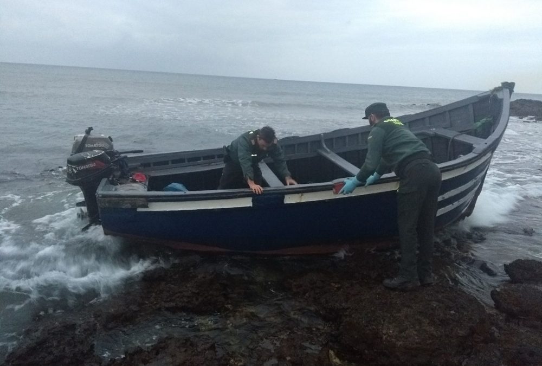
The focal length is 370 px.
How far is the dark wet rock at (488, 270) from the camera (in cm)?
530.5
